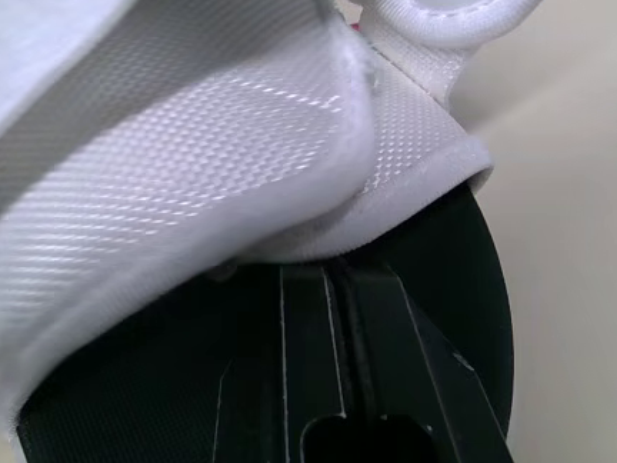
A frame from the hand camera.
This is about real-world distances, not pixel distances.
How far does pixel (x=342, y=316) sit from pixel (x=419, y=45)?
5.7cm
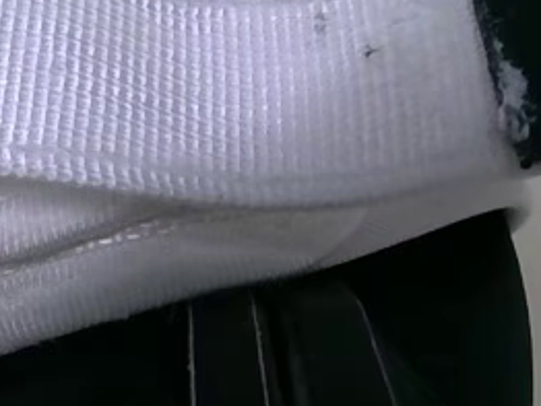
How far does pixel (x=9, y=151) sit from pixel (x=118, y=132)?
1.0cm
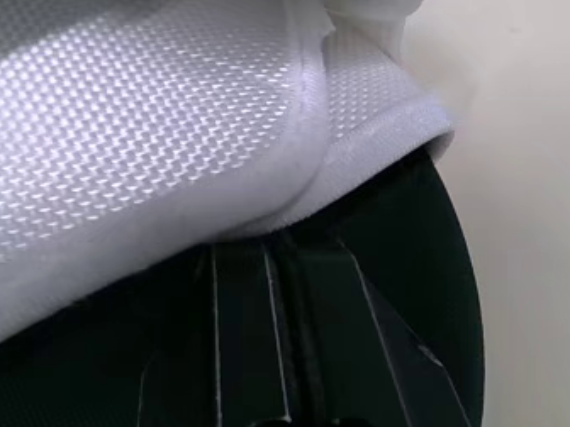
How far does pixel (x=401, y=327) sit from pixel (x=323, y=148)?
2.7cm
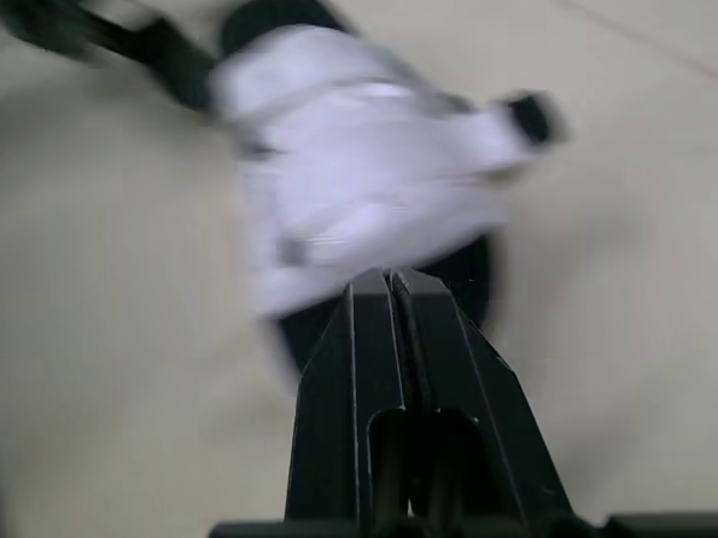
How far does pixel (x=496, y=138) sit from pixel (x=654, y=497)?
13.4cm
